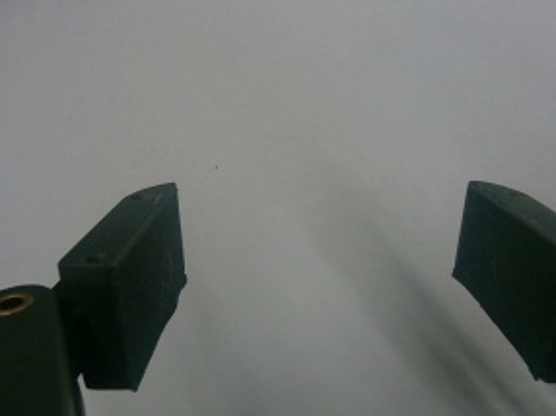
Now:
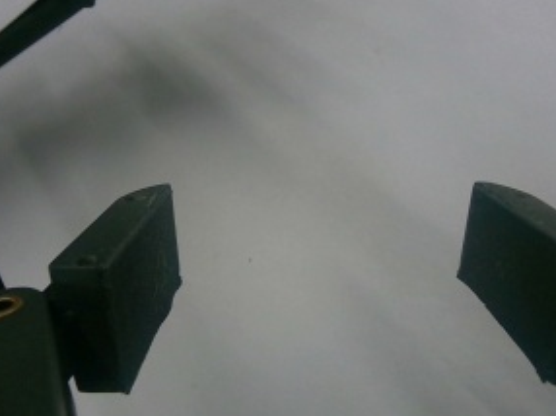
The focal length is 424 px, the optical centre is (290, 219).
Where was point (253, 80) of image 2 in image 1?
out of view
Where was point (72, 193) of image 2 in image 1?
[38, 85]
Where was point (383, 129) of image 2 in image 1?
[384, 35]
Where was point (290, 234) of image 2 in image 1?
[263, 141]
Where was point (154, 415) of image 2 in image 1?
hidden
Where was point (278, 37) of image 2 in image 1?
out of view
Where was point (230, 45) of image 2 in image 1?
out of view
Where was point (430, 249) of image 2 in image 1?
[416, 169]
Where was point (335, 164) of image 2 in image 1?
[324, 70]
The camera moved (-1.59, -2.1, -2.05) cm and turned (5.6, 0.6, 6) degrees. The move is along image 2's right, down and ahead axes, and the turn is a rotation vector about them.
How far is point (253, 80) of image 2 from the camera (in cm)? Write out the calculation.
Match in image 1: out of view, so can't triangulate
Depth by eye ≈ 25.8 cm
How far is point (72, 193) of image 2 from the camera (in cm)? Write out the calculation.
Match in image 1: (38, 85)
Lens distortion: small
With the camera's turn undone = (38, 85) rotated by (-5.6, -0.6, -6) degrees = (27, 155)
Disparity in x = 27 - 72 = -45 px
Pixels from centre = 27 - 290 = -263 px
Depth = (focal length × move right - pixels from centre × move ahead) / disparity = (424 × (-1.59) - (-263) × (-2.05)) / (-45) = (-674.16 - 539.15) / (-45) = -1213.31 / (-45) = 27.0 cm
